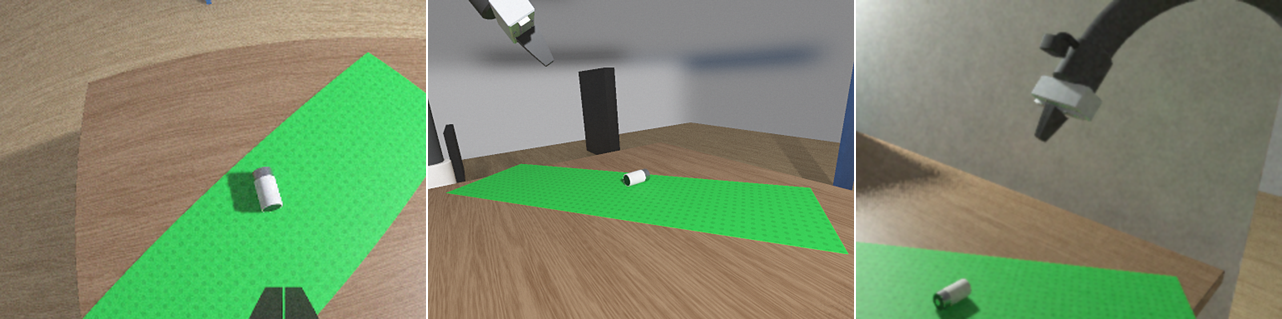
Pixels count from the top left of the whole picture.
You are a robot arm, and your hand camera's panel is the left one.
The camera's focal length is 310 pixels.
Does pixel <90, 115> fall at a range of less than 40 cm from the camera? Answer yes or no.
No
